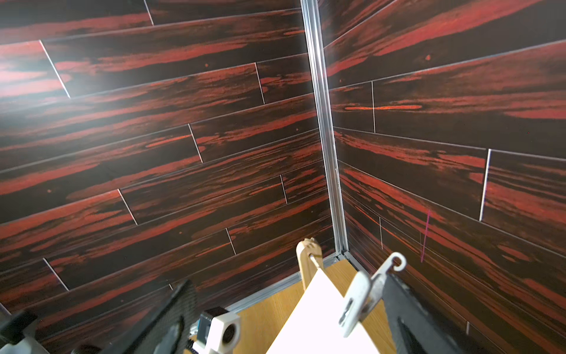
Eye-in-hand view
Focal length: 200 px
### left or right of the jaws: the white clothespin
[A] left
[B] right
B

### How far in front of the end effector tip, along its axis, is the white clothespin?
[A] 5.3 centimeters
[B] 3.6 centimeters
B

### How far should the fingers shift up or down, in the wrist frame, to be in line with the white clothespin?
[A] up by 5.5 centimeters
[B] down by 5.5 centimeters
B

